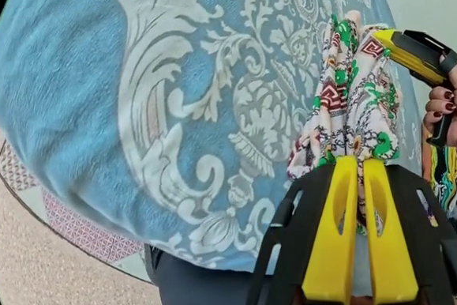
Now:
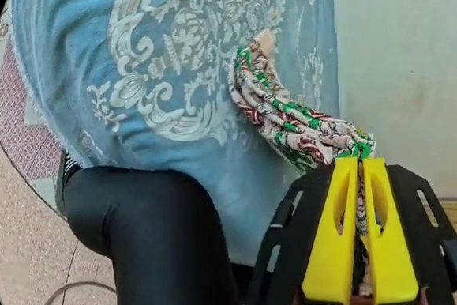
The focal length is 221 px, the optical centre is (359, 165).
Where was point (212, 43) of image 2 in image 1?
[296, 106]
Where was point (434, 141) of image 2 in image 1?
out of view
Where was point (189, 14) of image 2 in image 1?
[252, 84]
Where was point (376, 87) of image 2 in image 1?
hidden
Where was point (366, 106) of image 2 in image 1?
hidden
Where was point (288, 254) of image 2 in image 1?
on the gripper
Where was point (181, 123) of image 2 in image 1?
hidden
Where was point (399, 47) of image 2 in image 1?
out of view
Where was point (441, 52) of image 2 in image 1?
out of view
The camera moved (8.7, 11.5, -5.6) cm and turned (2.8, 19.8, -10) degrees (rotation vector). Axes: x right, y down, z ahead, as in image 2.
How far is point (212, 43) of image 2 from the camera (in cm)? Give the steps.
Match in image 1: (296, 106)
Lens distortion: too large to triangulate
Depth ≈ 27.0 cm
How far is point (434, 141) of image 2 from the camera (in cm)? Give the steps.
Match in image 1: out of view, so can't triangulate
Depth ≈ 187.2 cm
